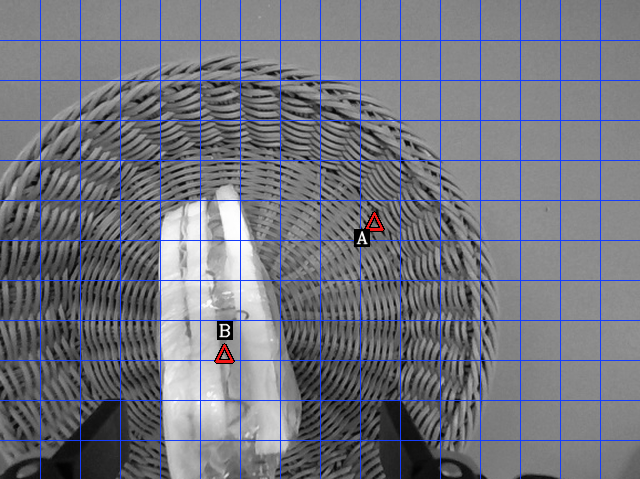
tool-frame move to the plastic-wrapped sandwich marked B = 1.6 cm to the left, 1.3 cm up, 2.3 cm forward.
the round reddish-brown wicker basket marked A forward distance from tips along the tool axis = 12.2 cm.
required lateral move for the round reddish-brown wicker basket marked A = Right.
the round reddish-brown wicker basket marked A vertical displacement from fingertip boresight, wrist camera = 6.5 cm up.
